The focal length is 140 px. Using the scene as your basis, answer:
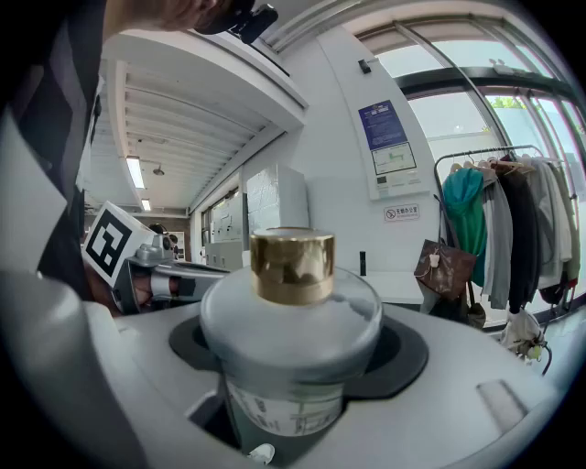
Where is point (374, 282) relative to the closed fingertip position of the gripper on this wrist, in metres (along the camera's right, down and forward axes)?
(0.486, 0.256, 0.641)

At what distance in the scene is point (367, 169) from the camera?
36.27 inches

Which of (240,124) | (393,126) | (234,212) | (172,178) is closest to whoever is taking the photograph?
(393,126)

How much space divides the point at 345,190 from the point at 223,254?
3.991 feet

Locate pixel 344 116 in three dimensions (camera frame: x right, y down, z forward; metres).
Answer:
(0.460, -1.067, 1.025)

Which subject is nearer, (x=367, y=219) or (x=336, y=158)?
(x=367, y=219)

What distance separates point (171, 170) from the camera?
2058 millimetres

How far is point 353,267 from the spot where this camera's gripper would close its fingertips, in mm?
1059

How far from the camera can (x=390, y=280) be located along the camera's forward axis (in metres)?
0.723

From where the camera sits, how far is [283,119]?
1.232 meters

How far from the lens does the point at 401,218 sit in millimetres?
822

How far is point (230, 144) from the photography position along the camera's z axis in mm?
1810

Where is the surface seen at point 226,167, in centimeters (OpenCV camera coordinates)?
(-125.3, -118.3, 225.0)

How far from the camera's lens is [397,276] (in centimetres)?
76.2

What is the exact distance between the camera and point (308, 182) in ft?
4.246

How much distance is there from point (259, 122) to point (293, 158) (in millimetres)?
764

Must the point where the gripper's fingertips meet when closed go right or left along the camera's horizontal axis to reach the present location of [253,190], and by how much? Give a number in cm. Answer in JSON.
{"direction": "left", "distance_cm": 36.0}

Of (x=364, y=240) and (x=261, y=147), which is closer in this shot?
(x=364, y=240)

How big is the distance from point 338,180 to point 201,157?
229.0 centimetres

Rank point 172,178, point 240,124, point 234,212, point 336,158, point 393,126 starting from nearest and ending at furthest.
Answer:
1. point 393,126
2. point 336,158
3. point 234,212
4. point 240,124
5. point 172,178

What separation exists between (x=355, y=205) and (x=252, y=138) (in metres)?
1.772

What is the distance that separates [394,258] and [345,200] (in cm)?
58.0

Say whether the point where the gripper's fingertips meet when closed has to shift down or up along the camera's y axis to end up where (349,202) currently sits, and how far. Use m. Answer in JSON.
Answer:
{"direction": "up", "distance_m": 0.285}

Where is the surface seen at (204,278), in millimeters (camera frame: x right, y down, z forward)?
(-100, 51, 133)

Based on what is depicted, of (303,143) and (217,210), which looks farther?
(217,210)

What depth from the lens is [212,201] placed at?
3210 millimetres

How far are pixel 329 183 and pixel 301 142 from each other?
61.2cm
